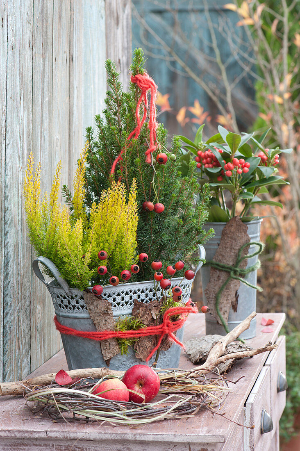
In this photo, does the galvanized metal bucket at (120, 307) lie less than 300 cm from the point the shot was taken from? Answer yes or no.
Yes
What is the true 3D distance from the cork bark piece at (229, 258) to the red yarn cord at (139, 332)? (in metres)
I get 0.399 m.
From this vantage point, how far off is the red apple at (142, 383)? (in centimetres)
Roughly 116.2 cm from the viewpoint.
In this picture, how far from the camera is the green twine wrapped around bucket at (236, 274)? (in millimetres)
I'd say 1585 mm.
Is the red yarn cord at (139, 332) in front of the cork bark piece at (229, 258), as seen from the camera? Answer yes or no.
Yes
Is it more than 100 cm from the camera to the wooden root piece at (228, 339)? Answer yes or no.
Yes
